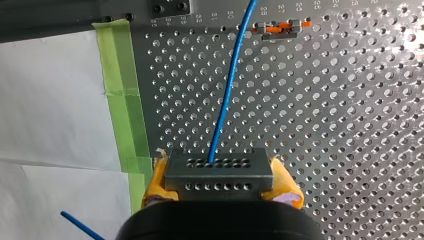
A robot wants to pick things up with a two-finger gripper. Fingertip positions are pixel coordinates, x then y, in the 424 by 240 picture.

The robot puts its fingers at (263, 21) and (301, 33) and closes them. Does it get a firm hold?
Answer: No

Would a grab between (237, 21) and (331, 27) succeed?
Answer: Yes

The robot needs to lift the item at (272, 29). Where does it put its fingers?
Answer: [[281, 48], [283, 6]]

